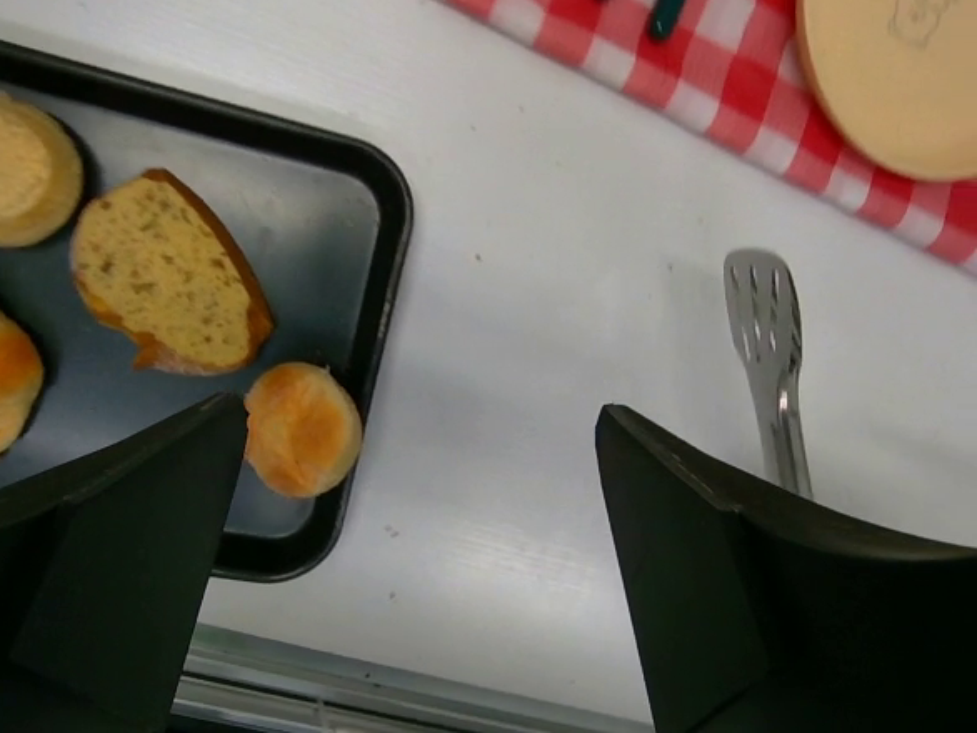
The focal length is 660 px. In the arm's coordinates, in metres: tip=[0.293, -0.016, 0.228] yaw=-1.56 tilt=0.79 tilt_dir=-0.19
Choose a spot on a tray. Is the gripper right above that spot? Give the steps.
Tray: pixel (312, 200)
Spot straight below the gripper: (357, 325)
Offset right in the image ≈ -0.023 m
Offset up in the image ≈ 0.067 m
Image right, in the arm's axes = (cos(yaw), sin(yaw)) = (cos(-1.56), sin(-1.56)) = (0.011, -1.000)
Image up, in the arm's axes = (-sin(yaw), cos(yaw)) = (1.000, 0.011)
Move = offset right × image right + offset up × image up = -0.023 × (0.011, -1.000) + 0.067 × (1.000, 0.011) = (0.067, 0.024) m
New position = tip + move = (0.293, -0.016) + (0.067, 0.024) = (0.360, 0.008) m
Distance to move = √(0.067² + 0.024²) = 0.071 m
Lined up (within 0.02 m)? 0.071 ≥ 0.02, so no
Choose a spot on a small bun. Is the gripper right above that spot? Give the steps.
Small bun: pixel (304, 425)
Spot straight below the gripper: (357, 325)
Offset right in the image ≈ -0.028 m
Offset up in the image ≈ -0.044 m
Image right, in the arm's axes = (cos(yaw), sin(yaw)) = (cos(-1.56), sin(-1.56)) = (0.011, -1.000)
Image up, in the arm's axes = (-sin(yaw), cos(yaw)) = (1.000, 0.011)
Move = offset right × image right + offset up × image up = -0.028 × (0.011, -1.000) + (-0.044) × (1.000, 0.011) = (-0.044, 0.028) m
New position = tip + move = (0.293, -0.016) + (-0.044, 0.028) = (0.249, 0.012) m
Distance to move = √((-0.044)² + 0.028²) = 0.052 m
Lined up (within 0.02 m)? 0.052 ≥ 0.02, so no
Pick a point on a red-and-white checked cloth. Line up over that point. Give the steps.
Red-and-white checked cloth: pixel (727, 79)
Spot straight below the gripper: (357, 325)
Offset right in the image ≈ 0.208 m
Offset up in the image ≈ 0.140 m
Image right, in the arm's axes = (cos(yaw), sin(yaw)) = (cos(-1.56), sin(-1.56)) = (0.011, -1.000)
Image up, in the arm's axes = (-sin(yaw), cos(yaw)) = (1.000, 0.011)
Move = offset right × image right + offset up × image up = 0.208 × (0.011, -1.000) + 0.140 × (1.000, 0.011) = (0.142, -0.206) m
New position = tip + move = (0.293, -0.016) + (0.142, -0.206) = (0.435, -0.222) m
Distance to move = √(0.142² + (-0.206)²) = 0.250 m
Lined up to begin with (within 0.02 m)? 0.250 ≥ 0.02, so no
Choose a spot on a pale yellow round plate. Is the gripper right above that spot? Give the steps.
Pale yellow round plate: pixel (886, 7)
Spot straight below the gripper: (357, 325)
Offset right in the image ≈ 0.305 m
Offset up in the image ≈ 0.186 m
Image right, in the arm's axes = (cos(yaw), sin(yaw)) = (cos(-1.56), sin(-1.56)) = (0.011, -1.000)
Image up, in the arm's axes = (-sin(yaw), cos(yaw)) = (1.000, 0.011)
Move = offset right × image right + offset up × image up = 0.305 × (0.011, -1.000) + 0.186 × (1.000, 0.011) = (0.189, -0.303) m
New position = tip + move = (0.293, -0.016) + (0.189, -0.303) = (0.482, -0.319) m
Distance to move = √(0.189² + (-0.303)²) = 0.357 m
Lined up (within 0.02 m)? 0.357 ≥ 0.02, so no
